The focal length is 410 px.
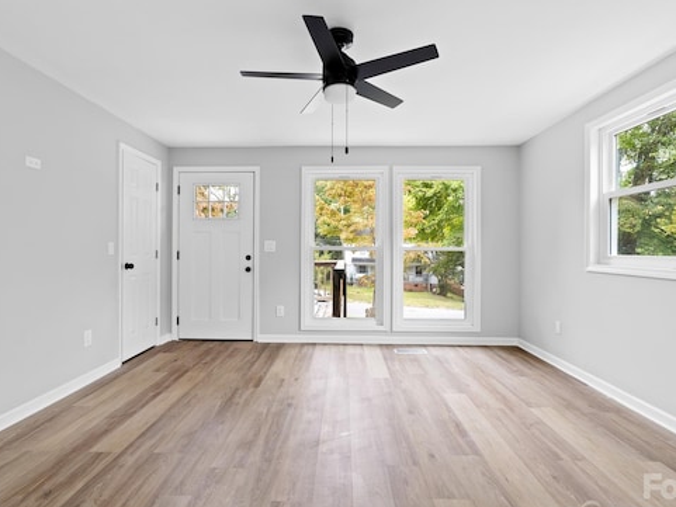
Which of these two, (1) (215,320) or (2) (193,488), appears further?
(1) (215,320)

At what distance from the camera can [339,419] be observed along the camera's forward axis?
8.84 ft

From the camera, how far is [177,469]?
6.76 feet

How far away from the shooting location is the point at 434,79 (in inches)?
119

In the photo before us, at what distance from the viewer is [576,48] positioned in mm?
2566

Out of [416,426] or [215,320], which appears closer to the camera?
[416,426]

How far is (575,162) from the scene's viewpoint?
12.1 feet

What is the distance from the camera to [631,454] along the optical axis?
7.31ft

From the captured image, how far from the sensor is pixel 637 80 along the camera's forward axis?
2.90 m

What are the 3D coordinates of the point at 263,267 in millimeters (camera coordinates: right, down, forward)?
(-906, 174, 4938)

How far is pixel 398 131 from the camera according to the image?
14.0 ft

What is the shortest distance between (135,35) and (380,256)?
3306mm

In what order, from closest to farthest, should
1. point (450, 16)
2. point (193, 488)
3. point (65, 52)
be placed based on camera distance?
1. point (193, 488)
2. point (450, 16)
3. point (65, 52)

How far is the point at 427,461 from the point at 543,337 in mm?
2729

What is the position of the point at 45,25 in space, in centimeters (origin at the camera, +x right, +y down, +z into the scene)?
(-168, -130, 234)

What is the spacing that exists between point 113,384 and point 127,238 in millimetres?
1419

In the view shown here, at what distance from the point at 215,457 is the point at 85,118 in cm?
293

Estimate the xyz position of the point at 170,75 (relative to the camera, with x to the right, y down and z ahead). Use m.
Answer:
(-1.22, -1.30, 2.96)

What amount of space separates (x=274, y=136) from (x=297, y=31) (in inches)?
85.7

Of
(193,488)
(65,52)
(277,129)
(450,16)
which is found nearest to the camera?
(193,488)

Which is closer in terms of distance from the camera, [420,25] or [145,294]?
[420,25]

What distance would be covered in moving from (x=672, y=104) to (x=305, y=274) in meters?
3.66

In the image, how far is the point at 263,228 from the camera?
16.2 feet
